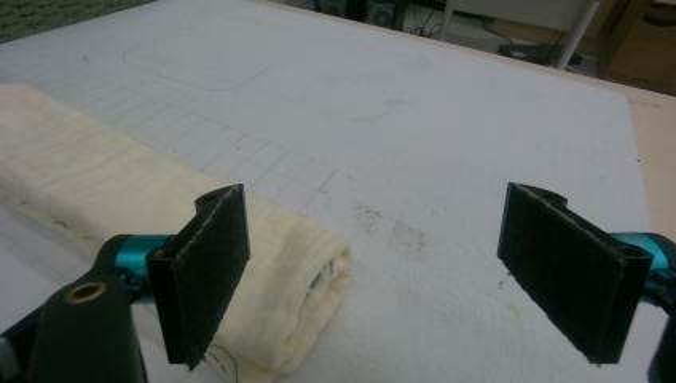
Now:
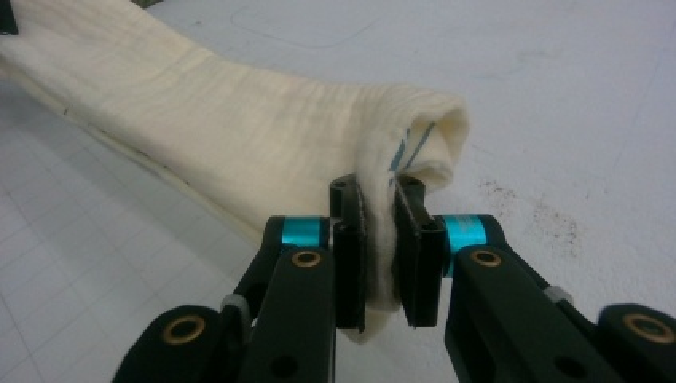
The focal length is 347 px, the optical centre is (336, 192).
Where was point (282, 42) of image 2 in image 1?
[179, 83]
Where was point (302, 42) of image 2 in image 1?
[198, 84]
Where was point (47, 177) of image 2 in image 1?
out of view
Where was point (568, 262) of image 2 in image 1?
[417, 265]
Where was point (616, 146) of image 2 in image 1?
[452, 174]
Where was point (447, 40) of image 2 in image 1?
[329, 88]
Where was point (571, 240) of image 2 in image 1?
[420, 247]
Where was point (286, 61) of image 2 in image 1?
[182, 101]
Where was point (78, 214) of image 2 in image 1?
out of view
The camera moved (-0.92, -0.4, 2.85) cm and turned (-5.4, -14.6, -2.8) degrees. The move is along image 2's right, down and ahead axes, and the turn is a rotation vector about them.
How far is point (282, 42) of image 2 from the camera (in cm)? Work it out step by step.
Match in image 1: (179, 83)
Lens distortion: small
Corrected for the turn = (179, 83) rotated by (5.4, 14.6, 2.8) degrees = (279, 50)
Disparity in y = 50 - 42 = 8 px, too small to triangulate
Depth ≈ 30.0 cm
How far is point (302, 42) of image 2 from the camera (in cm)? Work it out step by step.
Match in image 1: (198, 84)
Lens distortion: small
Corrected for the turn = (198, 84) rotated by (5.4, 14.6, 2.8) degrees = (296, 51)
Disparity in y = 51 - 42 = 9 px, too small to triangulate
Depth ≈ 29.7 cm
